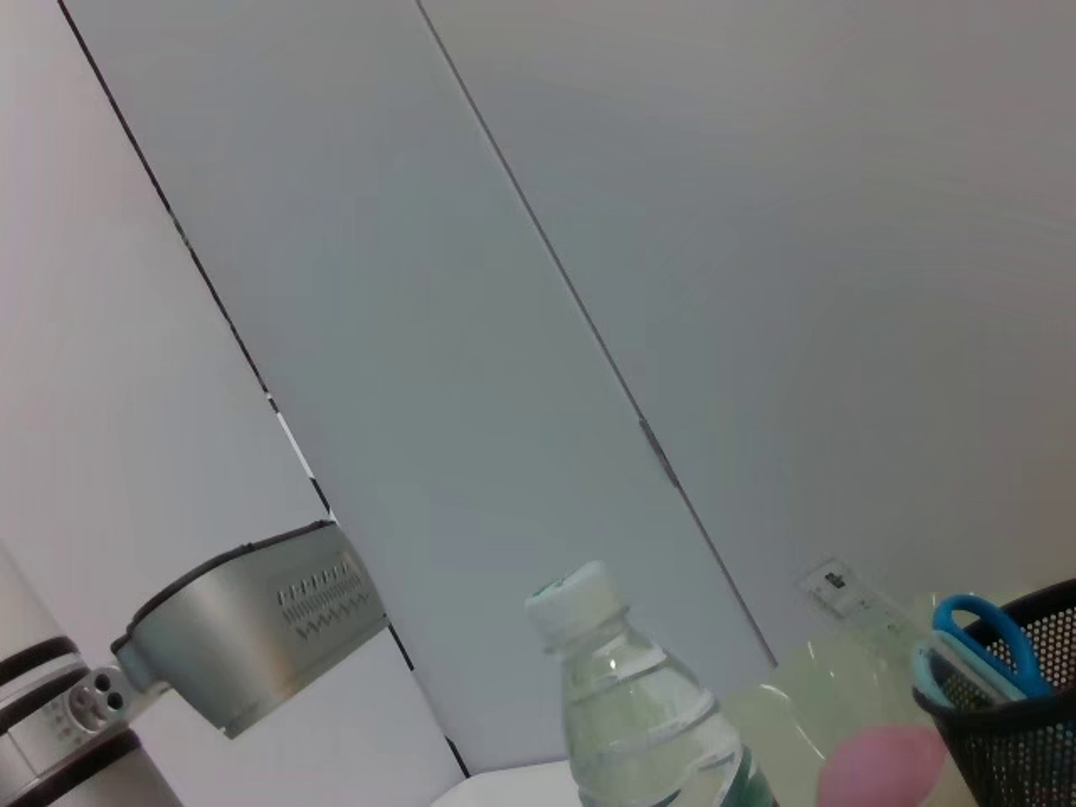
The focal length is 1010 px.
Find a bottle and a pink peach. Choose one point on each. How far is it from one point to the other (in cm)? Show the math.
Bottle: at (638, 708), depth ~ 34.1 cm
Pink peach: at (880, 765), depth ~ 40.3 cm
Gap across the image ~ 10.8 cm
Depth gap = 40.3 - 34.1 = 6.2 cm
Total distance = sqrt(gap across the image**2 + depth gap**2) = sqrt(10.8**2 + 6.2**2) = 12.5 cm
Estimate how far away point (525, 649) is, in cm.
80.5
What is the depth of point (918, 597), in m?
0.553
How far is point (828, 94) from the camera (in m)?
0.495
